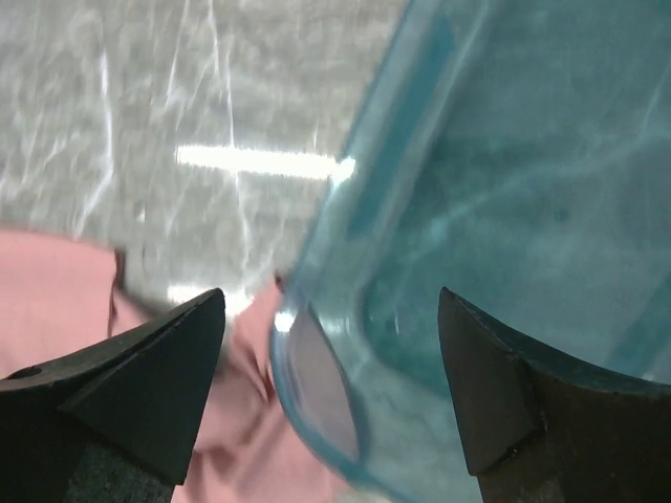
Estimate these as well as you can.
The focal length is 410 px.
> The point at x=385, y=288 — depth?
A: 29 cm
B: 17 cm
A
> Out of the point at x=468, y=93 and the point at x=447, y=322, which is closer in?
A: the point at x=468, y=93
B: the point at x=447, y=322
B
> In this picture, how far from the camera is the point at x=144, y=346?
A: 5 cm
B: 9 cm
B
